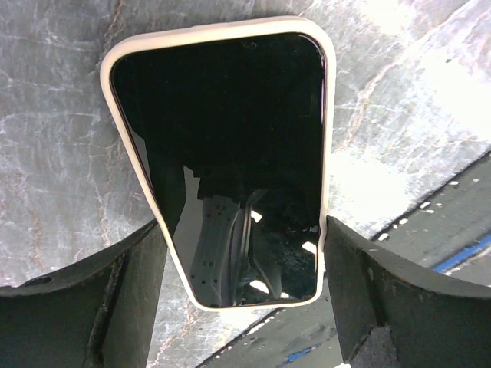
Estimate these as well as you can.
[request] Looking at the phone, how wide is it? Roughly is fine. Tell me briefly.
[reply] The true width of the phone is 3 inches.
